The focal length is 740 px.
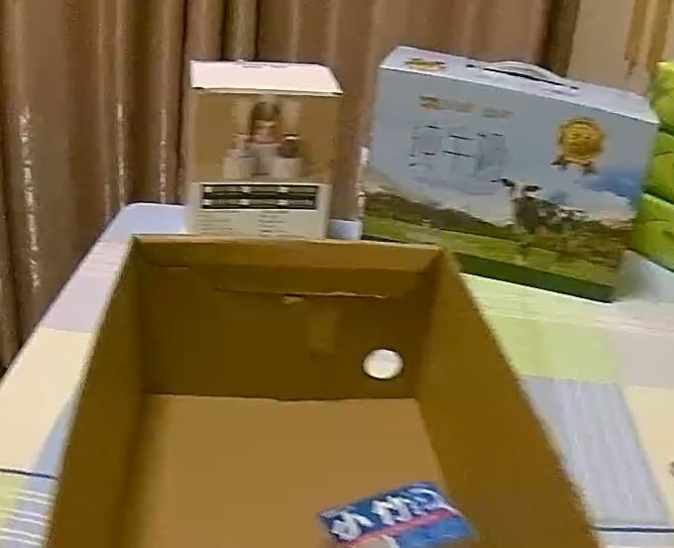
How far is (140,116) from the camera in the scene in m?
1.625

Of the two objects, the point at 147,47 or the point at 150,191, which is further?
the point at 150,191

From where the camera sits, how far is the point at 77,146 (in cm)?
166.0

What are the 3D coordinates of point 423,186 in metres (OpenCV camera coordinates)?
(0.087, -0.089, 0.743)

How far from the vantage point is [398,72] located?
0.700m

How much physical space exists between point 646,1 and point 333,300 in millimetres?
929

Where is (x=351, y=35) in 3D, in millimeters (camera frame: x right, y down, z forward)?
(29, -520, 1546)

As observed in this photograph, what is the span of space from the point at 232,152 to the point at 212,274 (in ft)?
0.672

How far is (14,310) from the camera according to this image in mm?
1749

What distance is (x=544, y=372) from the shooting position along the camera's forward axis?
0.621 meters

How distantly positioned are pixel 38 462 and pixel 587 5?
1401 mm

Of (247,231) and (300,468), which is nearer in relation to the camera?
(300,468)

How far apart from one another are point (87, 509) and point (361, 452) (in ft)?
0.747

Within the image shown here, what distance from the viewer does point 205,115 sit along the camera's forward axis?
649 millimetres

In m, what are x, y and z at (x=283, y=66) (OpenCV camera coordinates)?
(-0.052, -0.207, 0.715)

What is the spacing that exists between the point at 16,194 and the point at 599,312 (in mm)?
1404

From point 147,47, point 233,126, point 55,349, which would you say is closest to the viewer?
point 55,349

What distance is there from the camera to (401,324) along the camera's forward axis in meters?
0.526

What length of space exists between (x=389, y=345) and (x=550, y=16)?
1.294 meters

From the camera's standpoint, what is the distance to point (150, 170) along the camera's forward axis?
1682mm

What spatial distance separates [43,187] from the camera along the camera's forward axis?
1653 mm

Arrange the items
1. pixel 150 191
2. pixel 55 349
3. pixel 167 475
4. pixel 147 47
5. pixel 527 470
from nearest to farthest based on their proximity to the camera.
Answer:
pixel 527 470
pixel 167 475
pixel 55 349
pixel 147 47
pixel 150 191

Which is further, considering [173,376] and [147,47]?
[147,47]
